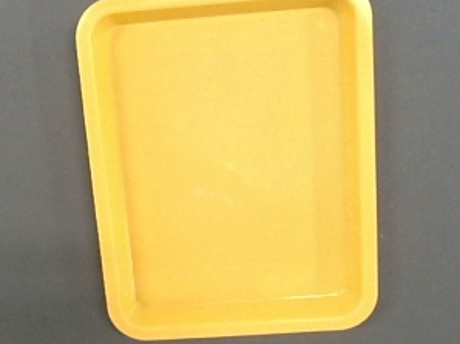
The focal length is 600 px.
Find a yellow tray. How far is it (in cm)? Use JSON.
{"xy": [227, 96], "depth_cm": 57.0}
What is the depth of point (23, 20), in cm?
57.3
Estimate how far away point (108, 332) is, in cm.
63.2
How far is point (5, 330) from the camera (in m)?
0.641
